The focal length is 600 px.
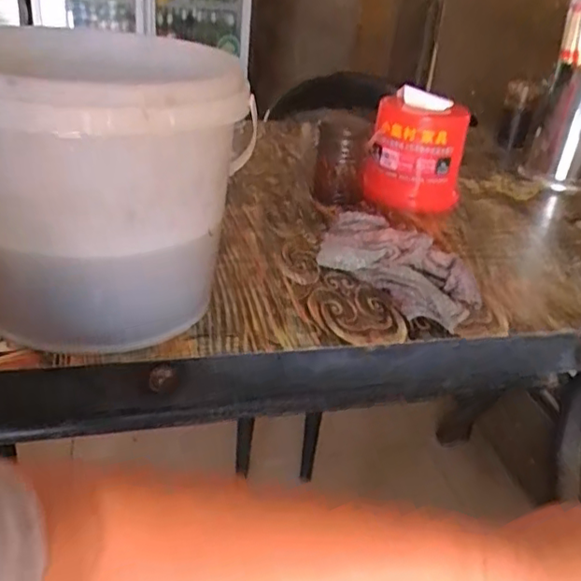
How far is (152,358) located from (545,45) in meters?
1.15

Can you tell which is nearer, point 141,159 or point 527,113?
point 141,159

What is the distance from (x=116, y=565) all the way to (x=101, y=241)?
0.685 ft

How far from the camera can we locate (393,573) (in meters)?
0.29

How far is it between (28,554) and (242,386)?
10.25 inches

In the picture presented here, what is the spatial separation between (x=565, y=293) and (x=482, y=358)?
15.2 centimetres

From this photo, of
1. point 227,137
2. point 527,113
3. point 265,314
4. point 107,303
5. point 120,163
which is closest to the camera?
point 120,163

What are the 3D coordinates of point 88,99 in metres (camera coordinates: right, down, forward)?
(-0.114, -0.108, 0.340)

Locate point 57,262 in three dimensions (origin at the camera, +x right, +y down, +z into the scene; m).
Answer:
(-0.157, -0.019, 0.407)

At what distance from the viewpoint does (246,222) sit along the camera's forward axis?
0.71 metres

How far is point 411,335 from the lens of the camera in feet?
1.71

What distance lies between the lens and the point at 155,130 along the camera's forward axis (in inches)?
14.60

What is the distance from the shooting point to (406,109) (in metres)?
0.80

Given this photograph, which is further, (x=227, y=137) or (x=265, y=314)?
(x=265, y=314)

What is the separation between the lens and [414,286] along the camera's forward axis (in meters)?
0.54

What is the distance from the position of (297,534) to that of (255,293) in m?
0.28

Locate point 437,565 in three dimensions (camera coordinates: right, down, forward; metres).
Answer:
(0.071, 0.133, 0.291)

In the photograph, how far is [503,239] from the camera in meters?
0.73

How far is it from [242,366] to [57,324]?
153 mm

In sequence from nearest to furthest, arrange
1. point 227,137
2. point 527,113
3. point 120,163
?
point 120,163 < point 227,137 < point 527,113

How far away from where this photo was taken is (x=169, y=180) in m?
0.40

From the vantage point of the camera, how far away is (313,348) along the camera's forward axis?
48.9cm

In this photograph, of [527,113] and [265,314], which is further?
[527,113]
